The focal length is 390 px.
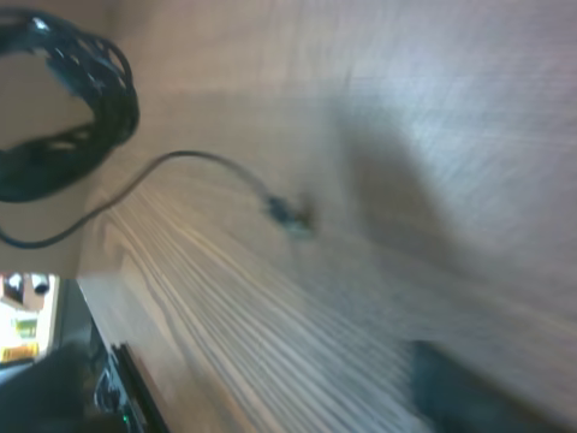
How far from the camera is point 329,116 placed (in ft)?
0.81

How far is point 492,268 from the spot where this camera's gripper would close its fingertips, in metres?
0.12

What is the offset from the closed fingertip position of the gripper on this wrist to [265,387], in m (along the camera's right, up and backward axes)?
(-0.008, -0.088, -0.185)

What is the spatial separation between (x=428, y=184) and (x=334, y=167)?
0.208ft

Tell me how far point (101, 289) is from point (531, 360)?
671 millimetres

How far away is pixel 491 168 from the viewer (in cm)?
17.0

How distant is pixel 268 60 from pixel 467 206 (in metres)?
0.20

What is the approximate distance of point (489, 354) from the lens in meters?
0.17

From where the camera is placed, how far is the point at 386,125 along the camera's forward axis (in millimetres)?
213

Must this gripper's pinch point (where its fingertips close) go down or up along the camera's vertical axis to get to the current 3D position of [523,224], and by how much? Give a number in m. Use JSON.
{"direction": "up", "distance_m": 0.032}

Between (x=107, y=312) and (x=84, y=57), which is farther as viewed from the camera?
(x=107, y=312)

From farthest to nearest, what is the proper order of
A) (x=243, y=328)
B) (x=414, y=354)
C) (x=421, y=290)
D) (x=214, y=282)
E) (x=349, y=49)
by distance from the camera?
(x=214, y=282)
(x=243, y=328)
(x=349, y=49)
(x=421, y=290)
(x=414, y=354)

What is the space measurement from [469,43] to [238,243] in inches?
8.26

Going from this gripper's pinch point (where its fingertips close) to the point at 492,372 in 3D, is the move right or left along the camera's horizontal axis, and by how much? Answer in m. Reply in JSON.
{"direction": "right", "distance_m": 0.091}

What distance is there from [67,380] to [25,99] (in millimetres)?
825

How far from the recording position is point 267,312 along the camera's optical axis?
0.932 ft

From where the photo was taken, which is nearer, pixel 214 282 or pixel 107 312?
pixel 214 282

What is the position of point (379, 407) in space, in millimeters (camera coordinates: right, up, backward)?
(46, -98, -205)

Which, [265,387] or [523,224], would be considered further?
[265,387]

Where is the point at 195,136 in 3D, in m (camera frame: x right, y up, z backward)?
(-0.098, 0.084, -0.400)

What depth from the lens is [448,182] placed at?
0.605 ft

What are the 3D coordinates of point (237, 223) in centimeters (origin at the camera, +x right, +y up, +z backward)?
(-4.3, -0.5, -32.4)

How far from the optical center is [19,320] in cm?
192.4

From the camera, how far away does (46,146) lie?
15.2cm

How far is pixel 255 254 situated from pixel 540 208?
0.626 ft

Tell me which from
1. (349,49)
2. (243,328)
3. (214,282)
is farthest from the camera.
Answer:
(214,282)

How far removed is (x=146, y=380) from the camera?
1.530 ft
